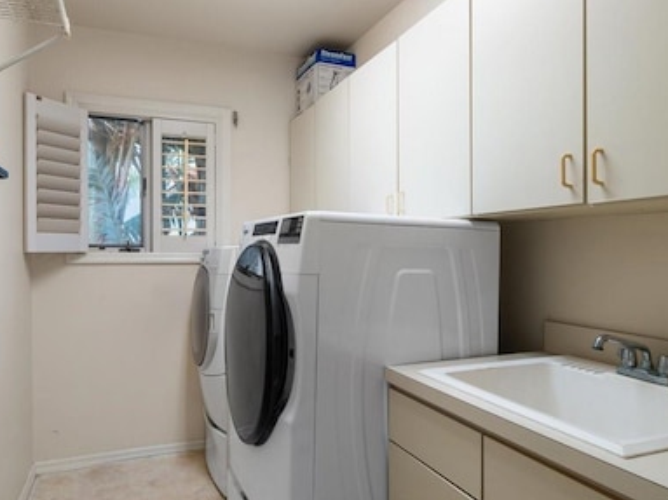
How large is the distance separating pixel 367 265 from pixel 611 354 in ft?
2.83

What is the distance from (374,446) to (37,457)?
94.8 inches

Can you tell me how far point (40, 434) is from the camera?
9.13 feet

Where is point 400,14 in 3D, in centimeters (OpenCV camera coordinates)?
(37, -134, 274)

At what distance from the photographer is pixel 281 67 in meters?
3.43

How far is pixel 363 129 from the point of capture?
2346 mm

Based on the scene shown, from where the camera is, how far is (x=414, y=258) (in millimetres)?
1556

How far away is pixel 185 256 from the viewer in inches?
124

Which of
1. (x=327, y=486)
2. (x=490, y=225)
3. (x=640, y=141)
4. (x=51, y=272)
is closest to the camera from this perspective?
(x=640, y=141)

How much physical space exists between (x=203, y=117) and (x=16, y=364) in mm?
1870

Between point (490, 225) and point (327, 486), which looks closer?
point (327, 486)

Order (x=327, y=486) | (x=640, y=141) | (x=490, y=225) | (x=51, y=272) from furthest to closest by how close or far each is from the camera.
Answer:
(x=51, y=272)
(x=490, y=225)
(x=327, y=486)
(x=640, y=141)

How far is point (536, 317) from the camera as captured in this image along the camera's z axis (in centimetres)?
188

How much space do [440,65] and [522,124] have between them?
0.49 metres

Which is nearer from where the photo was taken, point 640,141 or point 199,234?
point 640,141

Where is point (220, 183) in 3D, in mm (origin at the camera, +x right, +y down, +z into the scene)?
(-788, -454, 3249)

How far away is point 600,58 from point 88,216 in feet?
8.88

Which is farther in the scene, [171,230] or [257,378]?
[171,230]

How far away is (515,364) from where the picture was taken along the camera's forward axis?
5.06 ft

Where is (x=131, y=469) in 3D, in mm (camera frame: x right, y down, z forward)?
(-1252, 1356, 2850)

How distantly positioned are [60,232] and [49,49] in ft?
3.72

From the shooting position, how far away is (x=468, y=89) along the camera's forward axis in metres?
1.65

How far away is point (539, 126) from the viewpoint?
4.55 ft
